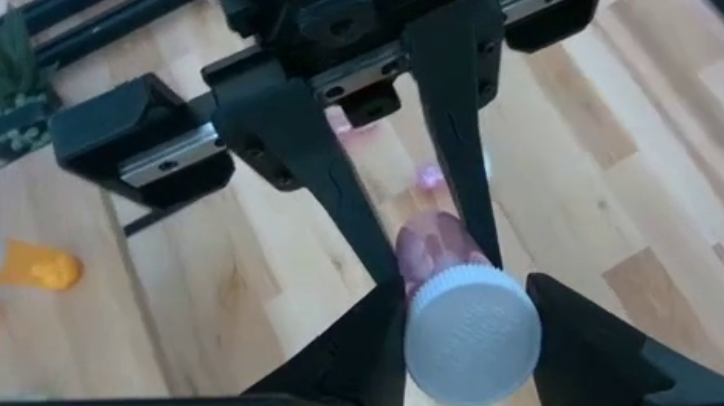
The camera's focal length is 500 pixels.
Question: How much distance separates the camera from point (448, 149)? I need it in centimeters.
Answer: around 14.4 cm

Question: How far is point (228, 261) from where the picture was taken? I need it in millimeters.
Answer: around 457 mm

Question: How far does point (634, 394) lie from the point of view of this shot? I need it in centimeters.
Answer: around 5.6 cm

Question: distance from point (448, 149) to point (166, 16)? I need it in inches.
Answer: around 19.5 in

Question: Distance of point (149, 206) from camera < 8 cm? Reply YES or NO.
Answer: NO

